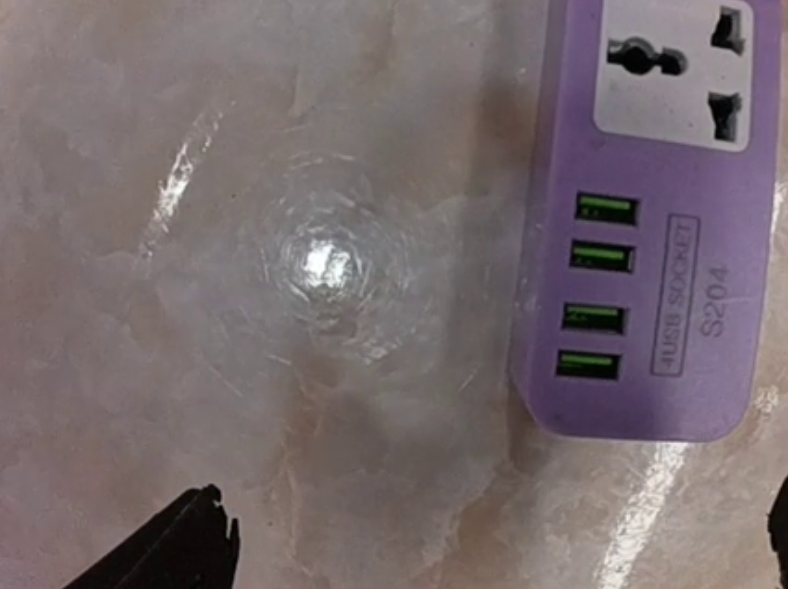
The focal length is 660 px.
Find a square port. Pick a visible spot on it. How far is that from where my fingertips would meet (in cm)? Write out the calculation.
Where the fingertips would meet: pixel (499, 527), depth: about 9.4 cm
Square port: pixel (603, 367), depth: about 12.6 cm
Ahead = object depth - fingertip depth = 12.6 - 9.4 = 3.2 cm
Right of the fingertips: about 2.1 cm
Down from the fingertips: about -1.8 cm
Straight-line distance = sqrt(ahead^2 + right^2 + down^2) = sqrt(3.2^2 + 2.1^2 + (-1.8)^2) = 4.2 cm
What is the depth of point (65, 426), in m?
0.148
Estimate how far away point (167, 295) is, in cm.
15.2
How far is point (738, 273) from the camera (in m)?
0.128
